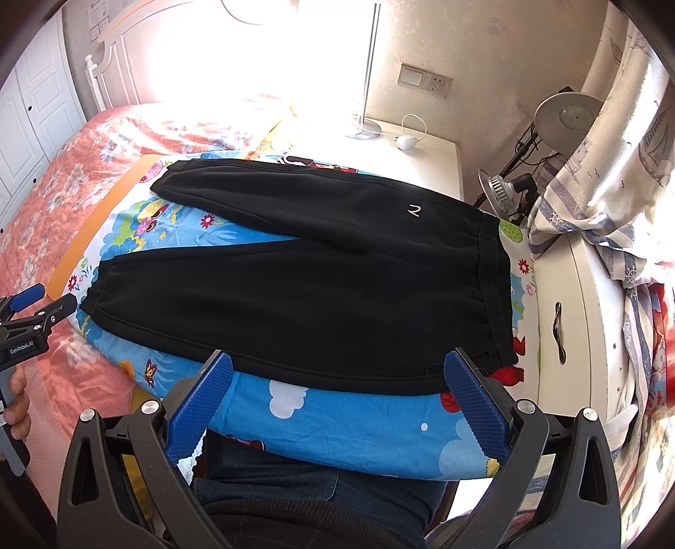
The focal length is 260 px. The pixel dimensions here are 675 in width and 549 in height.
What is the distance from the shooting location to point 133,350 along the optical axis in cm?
35.4

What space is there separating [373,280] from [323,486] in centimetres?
33.8

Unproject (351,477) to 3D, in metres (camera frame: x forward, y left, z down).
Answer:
(0.305, -0.019, 0.292)

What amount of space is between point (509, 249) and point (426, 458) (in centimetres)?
49.0

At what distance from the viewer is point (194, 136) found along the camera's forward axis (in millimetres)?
666

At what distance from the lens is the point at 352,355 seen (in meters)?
0.381

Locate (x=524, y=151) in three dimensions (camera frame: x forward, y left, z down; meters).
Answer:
(0.602, -0.596, -0.413)

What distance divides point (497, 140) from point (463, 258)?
628 millimetres

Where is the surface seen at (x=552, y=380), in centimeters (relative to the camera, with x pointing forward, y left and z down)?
(34.4, -40.6, 19.1)

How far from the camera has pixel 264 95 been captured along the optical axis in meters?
0.728

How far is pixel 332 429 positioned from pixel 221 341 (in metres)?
0.214

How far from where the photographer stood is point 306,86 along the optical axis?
745 mm

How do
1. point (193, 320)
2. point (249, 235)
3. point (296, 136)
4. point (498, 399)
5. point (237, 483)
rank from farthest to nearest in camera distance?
point (296, 136) > point (249, 235) > point (193, 320) > point (237, 483) > point (498, 399)

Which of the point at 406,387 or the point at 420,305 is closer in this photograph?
the point at 406,387

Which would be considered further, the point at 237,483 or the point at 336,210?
the point at 336,210

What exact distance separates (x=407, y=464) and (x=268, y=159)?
0.715 meters

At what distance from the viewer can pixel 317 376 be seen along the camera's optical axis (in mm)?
367

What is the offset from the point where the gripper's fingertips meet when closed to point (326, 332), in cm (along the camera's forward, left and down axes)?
(26.3, 2.0, 4.3)

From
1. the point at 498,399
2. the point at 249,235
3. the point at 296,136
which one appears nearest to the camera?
the point at 498,399

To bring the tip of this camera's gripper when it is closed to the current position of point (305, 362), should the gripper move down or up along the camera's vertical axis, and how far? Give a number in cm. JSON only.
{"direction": "down", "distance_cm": 8.6}

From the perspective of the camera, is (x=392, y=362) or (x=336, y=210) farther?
(x=336, y=210)

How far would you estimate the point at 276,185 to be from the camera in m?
0.522

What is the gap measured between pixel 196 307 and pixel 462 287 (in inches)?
18.48

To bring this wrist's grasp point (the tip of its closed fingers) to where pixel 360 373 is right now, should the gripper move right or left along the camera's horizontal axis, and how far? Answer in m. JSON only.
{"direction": "right", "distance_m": 0.032}

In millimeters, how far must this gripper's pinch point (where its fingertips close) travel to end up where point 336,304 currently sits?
280

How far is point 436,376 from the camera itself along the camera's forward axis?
37.4cm

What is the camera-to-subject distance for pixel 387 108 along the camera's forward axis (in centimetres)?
76.8
